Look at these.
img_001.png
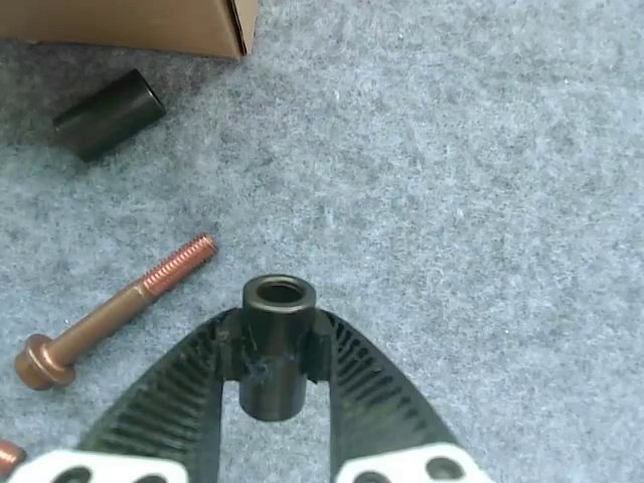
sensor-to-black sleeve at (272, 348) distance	11.0 centimetres
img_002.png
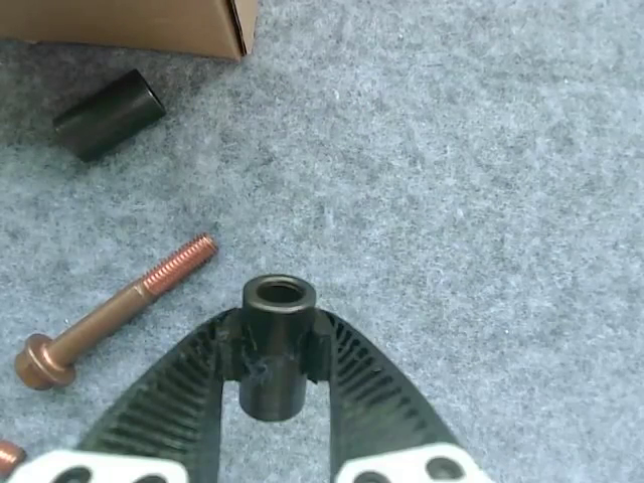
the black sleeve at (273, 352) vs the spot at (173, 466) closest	The spot at (173, 466)
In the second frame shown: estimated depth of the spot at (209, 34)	15.1 centimetres
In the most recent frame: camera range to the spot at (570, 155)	16.6 centimetres
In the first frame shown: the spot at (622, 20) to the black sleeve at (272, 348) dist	17.7 centimetres
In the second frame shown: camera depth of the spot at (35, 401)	15.4 centimetres
